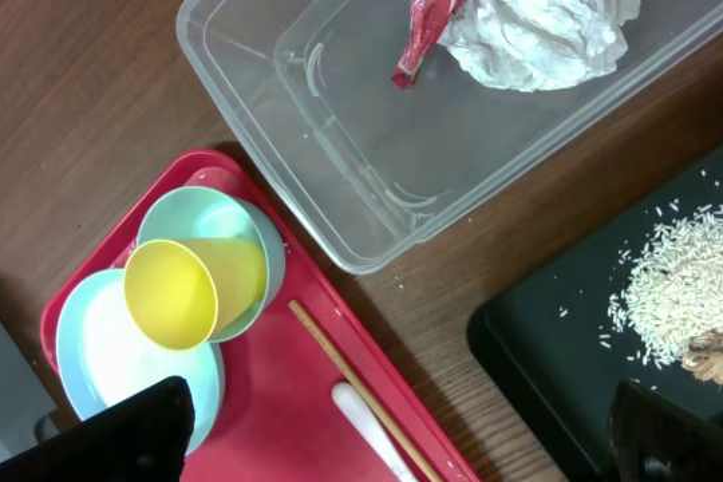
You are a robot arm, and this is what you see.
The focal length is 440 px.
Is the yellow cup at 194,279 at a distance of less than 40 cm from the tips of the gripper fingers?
yep
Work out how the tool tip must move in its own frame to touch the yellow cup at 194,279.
14.8 cm to the left, 8.2 cm down, 19.6 cm forward
